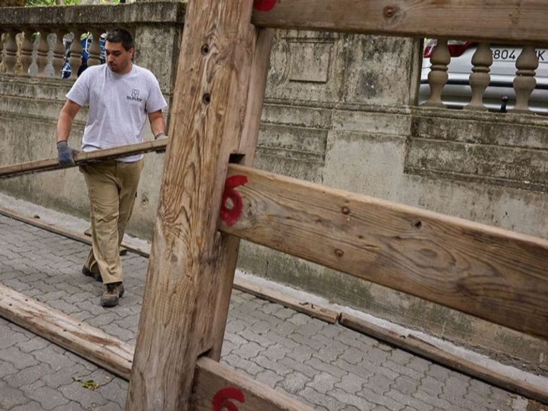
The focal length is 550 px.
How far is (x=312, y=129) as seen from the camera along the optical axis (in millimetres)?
5016

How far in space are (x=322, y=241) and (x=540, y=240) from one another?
64cm

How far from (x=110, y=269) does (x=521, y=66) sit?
3.54 metres

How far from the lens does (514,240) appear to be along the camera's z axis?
1.54 meters

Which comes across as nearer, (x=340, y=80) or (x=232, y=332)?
(x=232, y=332)

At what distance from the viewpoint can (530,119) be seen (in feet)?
13.6

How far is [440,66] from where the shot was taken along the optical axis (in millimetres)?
4597

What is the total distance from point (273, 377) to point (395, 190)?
1.98 metres

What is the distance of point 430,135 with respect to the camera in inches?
178

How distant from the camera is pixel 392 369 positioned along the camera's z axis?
3.85 metres

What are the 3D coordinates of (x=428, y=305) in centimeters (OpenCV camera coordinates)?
(123, 80, 445)

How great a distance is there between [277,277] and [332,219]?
3424mm

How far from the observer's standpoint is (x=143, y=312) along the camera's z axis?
2.20 meters

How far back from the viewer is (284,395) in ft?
6.44

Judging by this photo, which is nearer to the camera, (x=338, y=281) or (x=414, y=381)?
(x=414, y=381)

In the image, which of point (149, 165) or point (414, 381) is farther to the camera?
point (149, 165)

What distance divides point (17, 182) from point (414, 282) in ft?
22.1

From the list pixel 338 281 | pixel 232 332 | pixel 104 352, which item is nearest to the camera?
pixel 104 352

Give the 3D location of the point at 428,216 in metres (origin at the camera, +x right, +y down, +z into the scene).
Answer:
(0.46, 0.03, 1.67)

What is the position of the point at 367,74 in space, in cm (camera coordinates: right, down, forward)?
(80, -113, 479)

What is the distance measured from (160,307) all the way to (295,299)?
271 cm

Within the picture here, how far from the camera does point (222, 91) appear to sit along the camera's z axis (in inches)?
78.7

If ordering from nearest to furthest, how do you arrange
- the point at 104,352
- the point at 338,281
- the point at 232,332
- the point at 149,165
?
the point at 104,352, the point at 232,332, the point at 338,281, the point at 149,165
